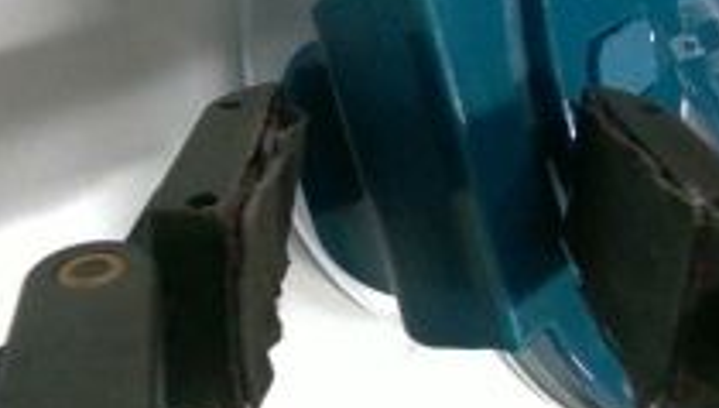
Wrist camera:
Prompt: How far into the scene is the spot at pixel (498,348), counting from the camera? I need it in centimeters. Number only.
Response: 8.6

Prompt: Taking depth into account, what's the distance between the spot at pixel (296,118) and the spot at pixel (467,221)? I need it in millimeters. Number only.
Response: 29

